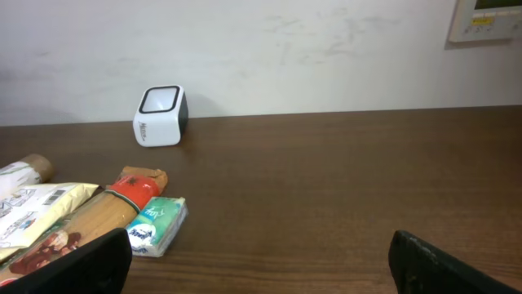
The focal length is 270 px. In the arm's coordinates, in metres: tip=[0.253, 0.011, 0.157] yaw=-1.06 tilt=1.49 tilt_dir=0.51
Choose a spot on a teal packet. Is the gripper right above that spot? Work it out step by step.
Teal packet: at (152, 229)
Where the gripper would land: below the image
Gap right in the image ≈ -0.133 m
Gap up in the image ≈ 0.149 m
Image right, in the arm's axes = (cos(yaw), sin(yaw)) = (cos(-1.06), sin(-1.06)) = (0.489, -0.872)
Image up, in the arm's axes = (-sin(yaw), cos(yaw)) = (0.872, 0.489)
Move = gap right × image right + gap up × image up = -0.133 × (0.489, -0.872) + 0.149 × (0.872, 0.489) = (0.065, 0.189) m
New position = tip + move = (0.253, 0.011) + (0.065, 0.189) = (0.318, 0.200) m
Distance to move = √(0.065² + 0.189²) = 0.200 m
Lined up (within 0.02 m)? 0.200 ≥ 0.02, so no
